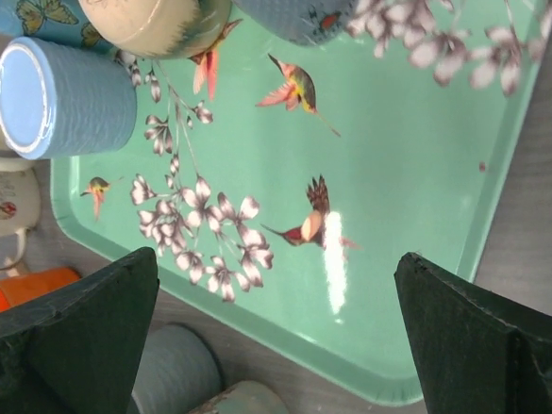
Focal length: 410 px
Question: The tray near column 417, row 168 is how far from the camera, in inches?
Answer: 10.1 in.

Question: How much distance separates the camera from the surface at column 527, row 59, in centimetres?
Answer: 20.8 cm.

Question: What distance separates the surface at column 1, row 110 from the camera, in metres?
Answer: 0.372 m.

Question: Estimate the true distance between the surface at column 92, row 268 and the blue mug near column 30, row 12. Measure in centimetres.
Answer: 27.5 cm.

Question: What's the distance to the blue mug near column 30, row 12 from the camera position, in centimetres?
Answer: 32.9 cm.

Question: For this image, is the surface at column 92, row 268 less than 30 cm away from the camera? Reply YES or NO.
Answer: NO.

